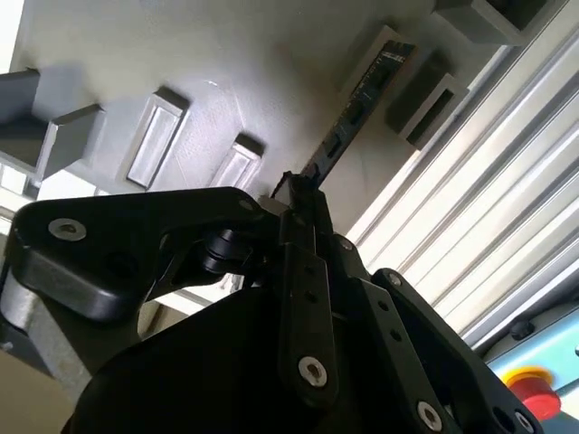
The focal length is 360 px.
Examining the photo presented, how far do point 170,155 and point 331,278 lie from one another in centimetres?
13.4

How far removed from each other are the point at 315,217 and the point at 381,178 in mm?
90

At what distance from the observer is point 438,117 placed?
172mm

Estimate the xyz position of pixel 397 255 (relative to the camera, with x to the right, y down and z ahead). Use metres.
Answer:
(0.075, 0.027, 0.244)

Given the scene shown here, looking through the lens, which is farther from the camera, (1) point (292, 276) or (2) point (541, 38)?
(2) point (541, 38)

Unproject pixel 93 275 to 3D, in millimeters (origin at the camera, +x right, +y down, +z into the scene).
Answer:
(-36, 11, 65)

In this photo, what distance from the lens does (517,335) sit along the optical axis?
0.846 feet

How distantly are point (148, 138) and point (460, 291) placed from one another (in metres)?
0.231

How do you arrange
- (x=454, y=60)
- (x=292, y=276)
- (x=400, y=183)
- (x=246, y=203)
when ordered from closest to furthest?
(x=292, y=276) → (x=246, y=203) → (x=454, y=60) → (x=400, y=183)

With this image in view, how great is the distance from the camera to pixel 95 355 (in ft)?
0.202

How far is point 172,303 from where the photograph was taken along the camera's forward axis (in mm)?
266

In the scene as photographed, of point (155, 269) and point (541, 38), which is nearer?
point (155, 269)

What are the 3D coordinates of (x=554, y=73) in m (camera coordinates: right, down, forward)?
(0.141, -0.076, 0.188)

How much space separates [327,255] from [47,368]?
0.079 m

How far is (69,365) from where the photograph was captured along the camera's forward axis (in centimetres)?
6.2

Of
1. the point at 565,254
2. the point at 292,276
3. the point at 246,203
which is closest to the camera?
the point at 292,276

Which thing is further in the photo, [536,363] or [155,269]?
[536,363]

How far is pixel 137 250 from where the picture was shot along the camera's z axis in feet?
0.249

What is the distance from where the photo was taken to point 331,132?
0.161 metres

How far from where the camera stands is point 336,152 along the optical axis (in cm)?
15.3

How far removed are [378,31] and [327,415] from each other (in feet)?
0.565

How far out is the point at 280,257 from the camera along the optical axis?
9.7cm

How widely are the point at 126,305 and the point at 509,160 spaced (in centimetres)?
22.2
